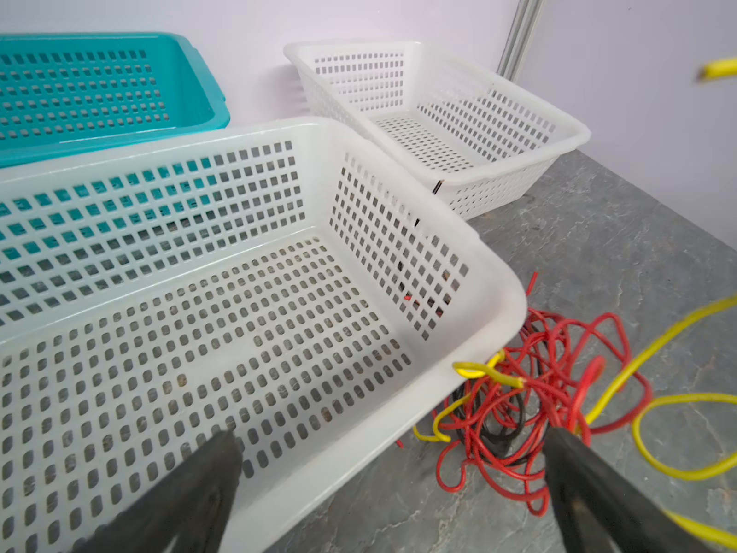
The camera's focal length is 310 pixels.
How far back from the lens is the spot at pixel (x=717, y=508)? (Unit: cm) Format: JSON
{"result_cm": 21.4}

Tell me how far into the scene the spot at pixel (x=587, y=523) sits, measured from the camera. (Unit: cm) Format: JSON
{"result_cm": 7.6}

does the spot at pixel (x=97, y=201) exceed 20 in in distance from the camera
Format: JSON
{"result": false}

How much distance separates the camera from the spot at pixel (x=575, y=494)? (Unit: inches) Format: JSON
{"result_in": 3.1}

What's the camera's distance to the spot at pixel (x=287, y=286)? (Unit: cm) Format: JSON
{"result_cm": 30.1}

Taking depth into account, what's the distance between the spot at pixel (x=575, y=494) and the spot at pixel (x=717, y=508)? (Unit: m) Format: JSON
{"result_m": 0.265}

